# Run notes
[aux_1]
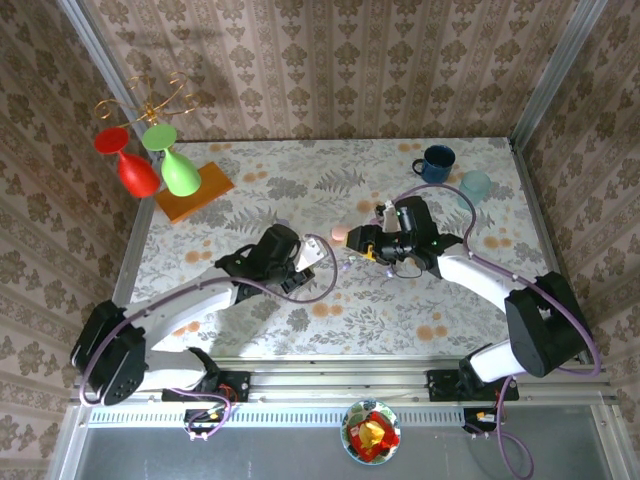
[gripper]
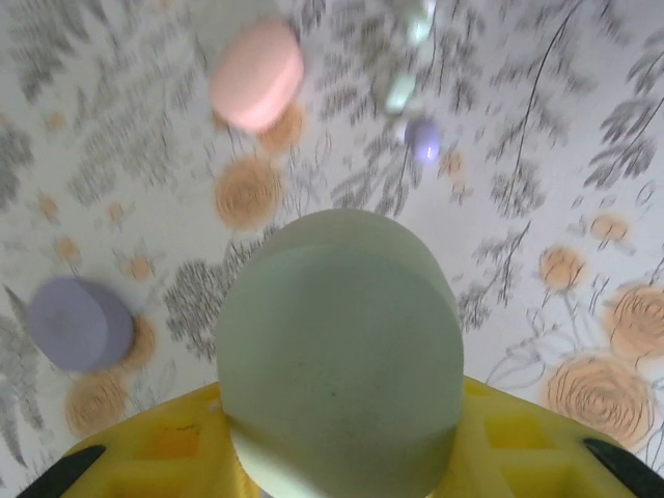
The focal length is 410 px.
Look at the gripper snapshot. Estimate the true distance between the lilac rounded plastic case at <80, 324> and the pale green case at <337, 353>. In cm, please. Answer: 19.9
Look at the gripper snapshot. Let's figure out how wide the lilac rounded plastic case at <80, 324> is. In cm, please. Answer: 6.1
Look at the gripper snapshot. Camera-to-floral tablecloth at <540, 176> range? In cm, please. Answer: 18.9
